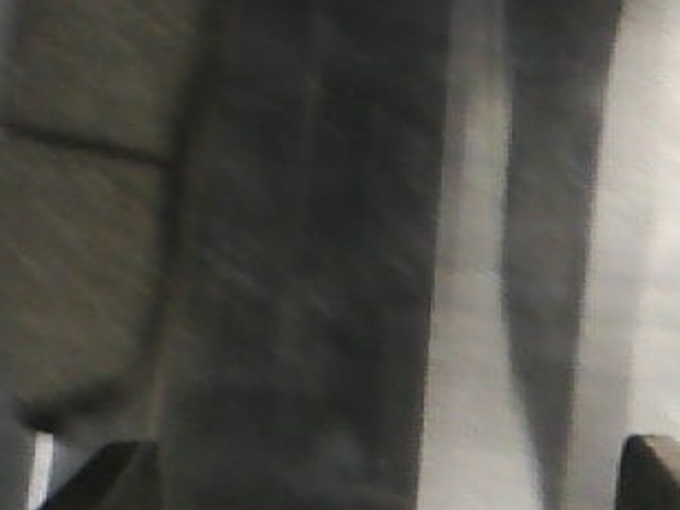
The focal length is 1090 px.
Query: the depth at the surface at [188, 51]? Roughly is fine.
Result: 20 centimetres
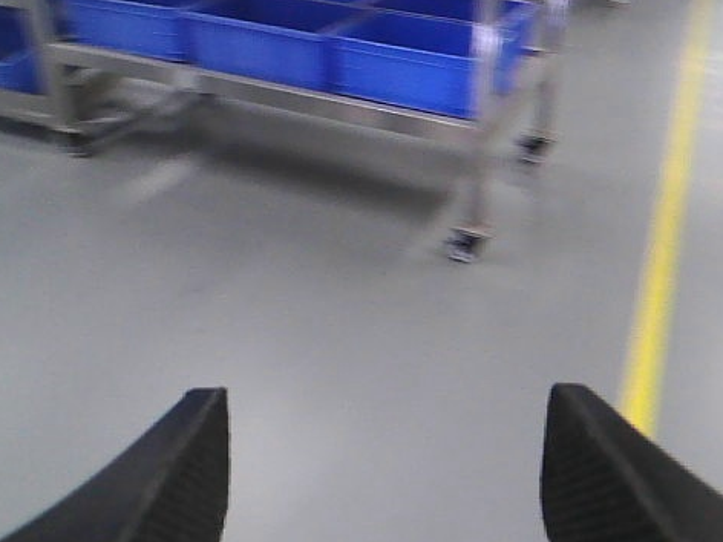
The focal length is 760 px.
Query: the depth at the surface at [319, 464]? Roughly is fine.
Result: 148 centimetres
